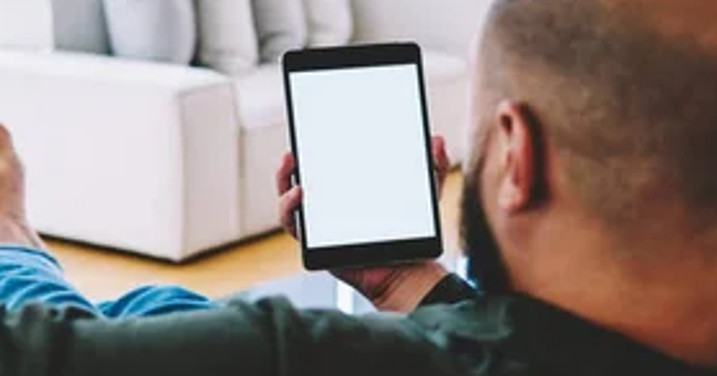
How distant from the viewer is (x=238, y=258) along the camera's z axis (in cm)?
423

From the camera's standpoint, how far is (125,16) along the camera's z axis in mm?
4540

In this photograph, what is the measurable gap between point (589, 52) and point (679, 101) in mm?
59

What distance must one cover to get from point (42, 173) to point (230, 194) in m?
0.56

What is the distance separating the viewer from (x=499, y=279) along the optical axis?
994 millimetres

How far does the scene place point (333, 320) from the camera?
874 mm

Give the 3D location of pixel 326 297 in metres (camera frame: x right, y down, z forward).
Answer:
(-0.06, 0.19, 2.61)

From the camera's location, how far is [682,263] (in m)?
0.95

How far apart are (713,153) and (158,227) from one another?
3.30 metres

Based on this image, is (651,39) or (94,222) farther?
(94,222)

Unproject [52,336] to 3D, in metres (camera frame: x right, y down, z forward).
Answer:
(-0.17, 0.08, 0.82)

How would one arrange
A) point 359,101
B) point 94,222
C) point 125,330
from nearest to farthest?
1. point 125,330
2. point 359,101
3. point 94,222

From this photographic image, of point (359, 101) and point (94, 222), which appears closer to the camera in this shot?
point (359, 101)

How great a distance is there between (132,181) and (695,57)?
3.37m

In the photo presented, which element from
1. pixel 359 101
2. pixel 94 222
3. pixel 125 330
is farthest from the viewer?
pixel 94 222

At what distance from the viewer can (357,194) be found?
1.57 m

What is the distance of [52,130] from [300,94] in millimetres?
2771

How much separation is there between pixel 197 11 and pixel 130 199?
837 mm

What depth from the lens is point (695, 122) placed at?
0.89 metres

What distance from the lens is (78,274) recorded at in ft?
13.2

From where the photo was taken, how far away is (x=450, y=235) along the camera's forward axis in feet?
12.9

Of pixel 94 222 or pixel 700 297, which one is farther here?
pixel 94 222

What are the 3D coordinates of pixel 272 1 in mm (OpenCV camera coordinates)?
(-289, -623, 5025)
